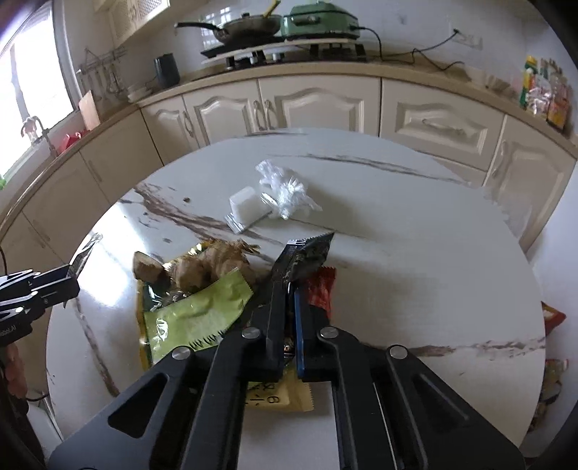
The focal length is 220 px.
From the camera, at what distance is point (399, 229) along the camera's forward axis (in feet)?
0.58

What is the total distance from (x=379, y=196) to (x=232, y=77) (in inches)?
28.55

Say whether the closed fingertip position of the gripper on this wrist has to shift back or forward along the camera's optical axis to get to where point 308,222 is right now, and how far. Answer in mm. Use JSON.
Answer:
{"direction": "forward", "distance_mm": 67}

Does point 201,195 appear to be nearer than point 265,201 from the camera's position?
No

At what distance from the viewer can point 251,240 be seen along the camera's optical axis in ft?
0.63

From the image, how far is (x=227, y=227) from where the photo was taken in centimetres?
20.6

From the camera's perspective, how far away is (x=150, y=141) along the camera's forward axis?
3.422ft

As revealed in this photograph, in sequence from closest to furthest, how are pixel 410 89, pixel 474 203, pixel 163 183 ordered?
pixel 474 203
pixel 163 183
pixel 410 89

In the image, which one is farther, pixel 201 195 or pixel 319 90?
pixel 319 90

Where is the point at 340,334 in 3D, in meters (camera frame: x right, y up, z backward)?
(0.020, -0.038, -0.075)

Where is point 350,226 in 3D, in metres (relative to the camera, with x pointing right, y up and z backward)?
(0.055, 0.005, -0.187)

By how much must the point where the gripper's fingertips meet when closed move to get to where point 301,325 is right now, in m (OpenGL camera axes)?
(0.005, 0.000, 0.048)

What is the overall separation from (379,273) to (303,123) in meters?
0.66

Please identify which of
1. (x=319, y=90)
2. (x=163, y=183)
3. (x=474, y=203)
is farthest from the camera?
(x=319, y=90)

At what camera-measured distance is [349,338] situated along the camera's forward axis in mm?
72

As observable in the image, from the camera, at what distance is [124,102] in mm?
1139

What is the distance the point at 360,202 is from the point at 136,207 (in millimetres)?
290

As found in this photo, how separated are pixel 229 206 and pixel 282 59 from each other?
2.366ft

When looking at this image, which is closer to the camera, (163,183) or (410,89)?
(163,183)

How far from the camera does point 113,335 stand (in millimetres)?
136

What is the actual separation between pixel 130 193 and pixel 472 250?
1.496ft

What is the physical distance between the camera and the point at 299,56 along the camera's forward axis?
0.69 m

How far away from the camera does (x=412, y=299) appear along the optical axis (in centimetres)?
13.3

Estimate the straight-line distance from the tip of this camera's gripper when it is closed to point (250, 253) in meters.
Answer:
0.06

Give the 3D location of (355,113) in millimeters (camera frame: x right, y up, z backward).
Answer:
(209, 356, -584)

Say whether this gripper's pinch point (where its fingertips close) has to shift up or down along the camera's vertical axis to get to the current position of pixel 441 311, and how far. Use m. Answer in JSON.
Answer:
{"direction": "down", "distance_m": 0.020}

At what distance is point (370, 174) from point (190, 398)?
25.4 centimetres
